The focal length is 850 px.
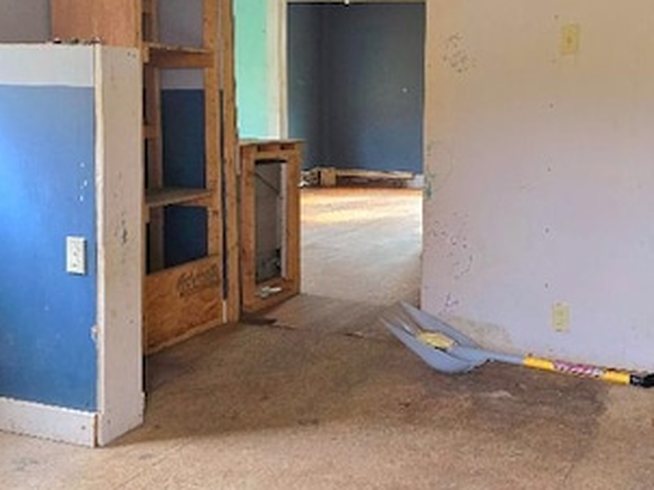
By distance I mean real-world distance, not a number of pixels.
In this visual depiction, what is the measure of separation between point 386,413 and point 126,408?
3.17ft

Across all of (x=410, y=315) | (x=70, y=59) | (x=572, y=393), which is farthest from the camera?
(x=410, y=315)

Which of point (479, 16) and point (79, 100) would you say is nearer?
point (79, 100)

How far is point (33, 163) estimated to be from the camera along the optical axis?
9.70 ft

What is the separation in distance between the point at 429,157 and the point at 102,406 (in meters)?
1.94

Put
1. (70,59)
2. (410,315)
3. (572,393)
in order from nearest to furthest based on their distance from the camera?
(70,59)
(572,393)
(410,315)

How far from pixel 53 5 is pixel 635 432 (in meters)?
3.10

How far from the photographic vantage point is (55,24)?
156 inches

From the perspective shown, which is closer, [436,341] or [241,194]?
[436,341]

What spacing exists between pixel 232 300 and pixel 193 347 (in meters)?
0.58

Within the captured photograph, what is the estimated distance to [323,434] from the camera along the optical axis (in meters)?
3.10

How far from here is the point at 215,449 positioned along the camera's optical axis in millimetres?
2976

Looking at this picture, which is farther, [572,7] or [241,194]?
[241,194]

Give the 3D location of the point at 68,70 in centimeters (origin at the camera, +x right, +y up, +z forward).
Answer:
(-85, 58, 285)

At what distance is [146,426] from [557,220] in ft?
6.52

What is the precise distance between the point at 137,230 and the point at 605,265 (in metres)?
2.05

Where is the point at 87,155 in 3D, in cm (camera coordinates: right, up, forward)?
(-79, 30, 287)

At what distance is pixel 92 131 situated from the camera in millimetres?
2853

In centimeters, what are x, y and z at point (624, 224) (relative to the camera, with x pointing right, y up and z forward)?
(131, 9, 371)

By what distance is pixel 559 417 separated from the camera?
10.7 feet

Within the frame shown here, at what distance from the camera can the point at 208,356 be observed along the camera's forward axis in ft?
13.2

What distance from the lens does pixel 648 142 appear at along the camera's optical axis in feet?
11.9

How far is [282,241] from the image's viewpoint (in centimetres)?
534
